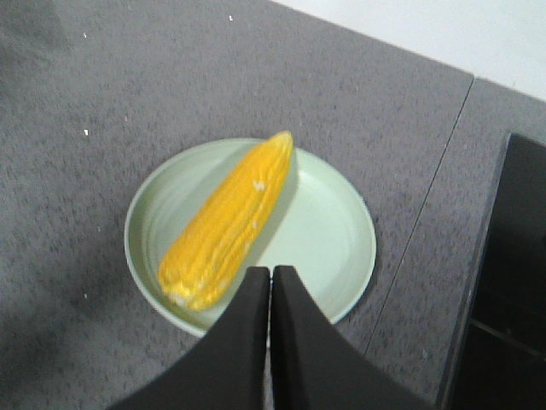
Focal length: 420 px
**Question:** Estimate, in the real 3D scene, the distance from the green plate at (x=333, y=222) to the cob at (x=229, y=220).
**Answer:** 102 millimetres

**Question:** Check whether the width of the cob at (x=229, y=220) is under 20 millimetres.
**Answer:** No

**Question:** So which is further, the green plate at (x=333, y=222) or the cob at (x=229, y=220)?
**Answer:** The green plate

